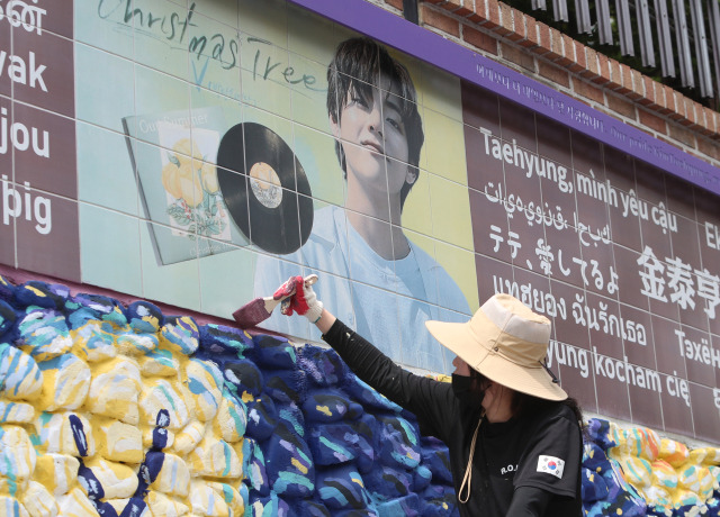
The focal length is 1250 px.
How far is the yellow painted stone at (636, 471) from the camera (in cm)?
591.0
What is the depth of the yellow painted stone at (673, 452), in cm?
616.0
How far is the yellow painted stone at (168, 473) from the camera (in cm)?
397.9
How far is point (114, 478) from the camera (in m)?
3.795
